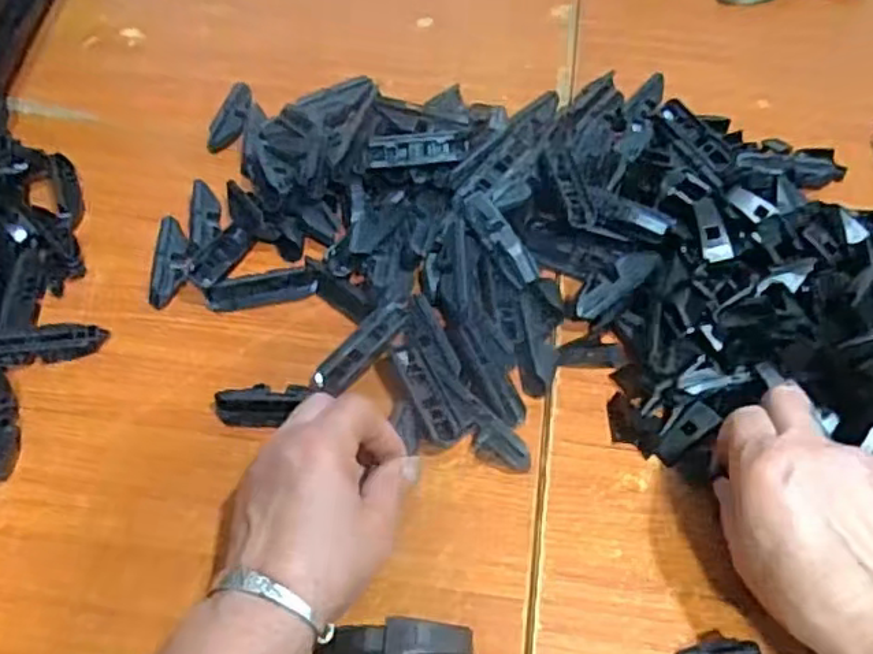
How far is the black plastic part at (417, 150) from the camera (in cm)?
55.4
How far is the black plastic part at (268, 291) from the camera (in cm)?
51.7
